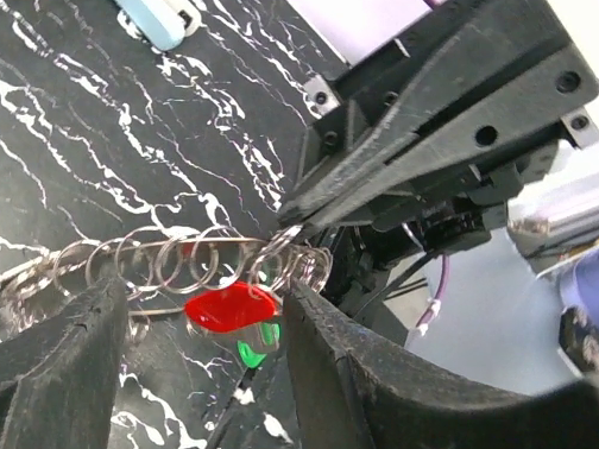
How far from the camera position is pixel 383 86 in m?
0.224

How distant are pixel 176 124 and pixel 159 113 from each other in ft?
0.057

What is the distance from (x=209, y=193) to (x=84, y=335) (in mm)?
344

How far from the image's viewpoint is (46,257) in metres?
0.313

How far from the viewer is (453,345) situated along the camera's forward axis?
580mm

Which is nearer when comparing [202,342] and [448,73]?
[448,73]

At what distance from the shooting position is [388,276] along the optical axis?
1.768ft

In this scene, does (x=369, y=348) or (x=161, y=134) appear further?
(x=161, y=134)

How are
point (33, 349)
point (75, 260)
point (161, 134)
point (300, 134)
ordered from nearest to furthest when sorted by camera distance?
point (33, 349)
point (75, 260)
point (161, 134)
point (300, 134)

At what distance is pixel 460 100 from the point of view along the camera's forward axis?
0.199 meters

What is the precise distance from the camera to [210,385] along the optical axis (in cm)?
36.1

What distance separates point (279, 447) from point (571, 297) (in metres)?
0.574

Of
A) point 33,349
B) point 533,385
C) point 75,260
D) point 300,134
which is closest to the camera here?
point 33,349

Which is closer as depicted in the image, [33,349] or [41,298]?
[33,349]

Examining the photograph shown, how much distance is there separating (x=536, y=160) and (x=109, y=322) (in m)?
0.299

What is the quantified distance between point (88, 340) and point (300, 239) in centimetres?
9.2

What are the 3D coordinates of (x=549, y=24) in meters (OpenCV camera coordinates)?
(0.086, -0.070, 0.195)

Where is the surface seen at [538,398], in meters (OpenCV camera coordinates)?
(0.018, 0.013, 0.043)

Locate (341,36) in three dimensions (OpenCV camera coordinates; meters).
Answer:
(0.053, -0.249, 0.697)

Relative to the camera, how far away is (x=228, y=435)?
1.176ft

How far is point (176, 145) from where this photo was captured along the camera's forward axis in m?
0.428

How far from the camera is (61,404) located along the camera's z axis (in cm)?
7.9

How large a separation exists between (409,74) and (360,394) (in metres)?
0.170
